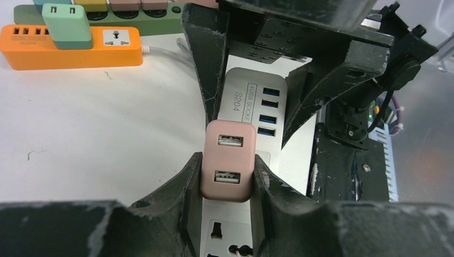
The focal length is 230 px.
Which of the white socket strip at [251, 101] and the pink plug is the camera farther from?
Farther: the white socket strip
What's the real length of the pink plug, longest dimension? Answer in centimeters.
It comes to about 4 cm.
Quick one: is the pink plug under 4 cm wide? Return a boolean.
True
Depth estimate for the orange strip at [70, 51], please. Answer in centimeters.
The orange strip at [70, 51] sits about 29 cm away.
